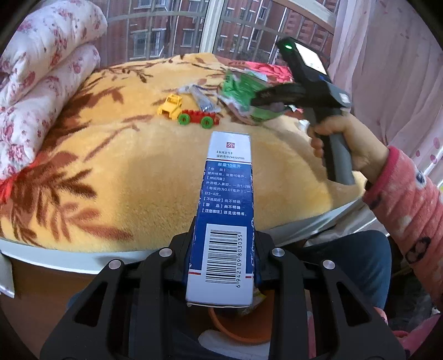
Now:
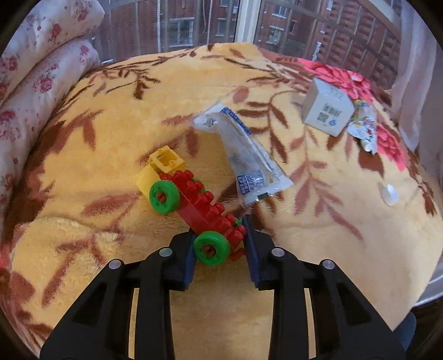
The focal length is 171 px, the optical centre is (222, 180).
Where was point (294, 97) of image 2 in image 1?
hidden
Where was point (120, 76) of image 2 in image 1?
[124, 73]
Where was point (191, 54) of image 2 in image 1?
[169, 61]
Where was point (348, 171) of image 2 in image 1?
hidden
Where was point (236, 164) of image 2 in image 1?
[200, 102]
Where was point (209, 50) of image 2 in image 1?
[181, 58]
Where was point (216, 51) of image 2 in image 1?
[186, 59]
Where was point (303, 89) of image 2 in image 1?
hidden
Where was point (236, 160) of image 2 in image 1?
[200, 100]
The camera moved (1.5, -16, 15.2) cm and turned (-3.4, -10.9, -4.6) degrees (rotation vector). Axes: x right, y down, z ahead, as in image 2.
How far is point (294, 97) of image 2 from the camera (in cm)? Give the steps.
In image 1: hidden, so can't triangulate
Depth by eye ≈ 27.1 cm
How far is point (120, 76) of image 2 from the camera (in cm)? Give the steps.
In image 1: (124, 73)
Lens distortion: too large to triangulate
Depth by eye ≈ 25.8 cm
